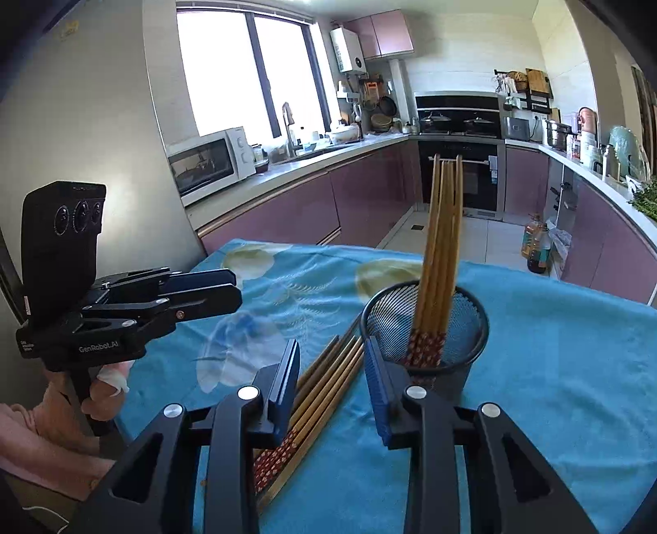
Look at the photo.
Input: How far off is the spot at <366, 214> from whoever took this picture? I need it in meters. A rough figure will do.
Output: 1.54 m
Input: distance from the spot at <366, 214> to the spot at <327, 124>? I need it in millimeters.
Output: 1235 mm
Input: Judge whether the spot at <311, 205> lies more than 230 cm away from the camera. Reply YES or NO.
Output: NO
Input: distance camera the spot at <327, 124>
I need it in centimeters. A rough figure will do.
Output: 207 cm
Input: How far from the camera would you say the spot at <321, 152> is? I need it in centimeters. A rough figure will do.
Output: 161 cm
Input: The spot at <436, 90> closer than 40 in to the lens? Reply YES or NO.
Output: NO
